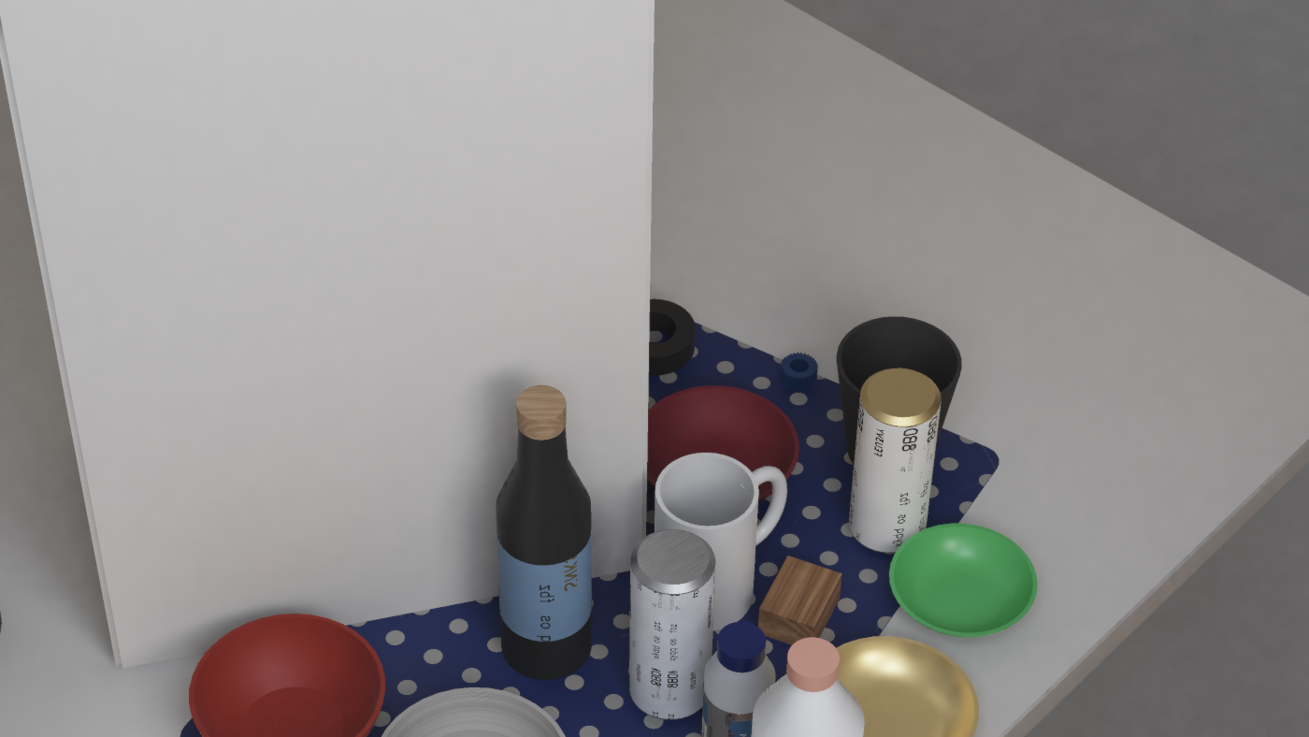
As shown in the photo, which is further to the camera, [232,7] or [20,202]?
[20,202]

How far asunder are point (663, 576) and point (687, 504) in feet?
0.495

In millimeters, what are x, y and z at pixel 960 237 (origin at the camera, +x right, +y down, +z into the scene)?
(233, -100, 2213)

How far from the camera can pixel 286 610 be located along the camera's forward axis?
1.911 metres

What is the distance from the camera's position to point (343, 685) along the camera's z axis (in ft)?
6.186

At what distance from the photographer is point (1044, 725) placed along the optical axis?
9.871 feet

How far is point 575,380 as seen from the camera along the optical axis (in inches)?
71.98

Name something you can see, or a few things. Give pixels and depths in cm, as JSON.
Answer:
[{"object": "block", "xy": [799, 601], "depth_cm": 192.3}, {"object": "mug", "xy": [721, 519], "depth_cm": 195.0}]

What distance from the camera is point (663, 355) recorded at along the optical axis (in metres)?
2.091

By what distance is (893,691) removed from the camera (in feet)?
6.228

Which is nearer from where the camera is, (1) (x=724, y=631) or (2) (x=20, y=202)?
(1) (x=724, y=631)

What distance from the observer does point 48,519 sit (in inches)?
78.78

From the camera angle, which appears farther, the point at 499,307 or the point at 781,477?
the point at 781,477

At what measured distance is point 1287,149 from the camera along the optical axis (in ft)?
11.971

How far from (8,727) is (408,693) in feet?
0.844

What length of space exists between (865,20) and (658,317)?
1.766 meters

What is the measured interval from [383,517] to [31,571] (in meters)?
0.268

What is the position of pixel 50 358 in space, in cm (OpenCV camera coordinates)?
(-43.8, -0.7, 211.0)
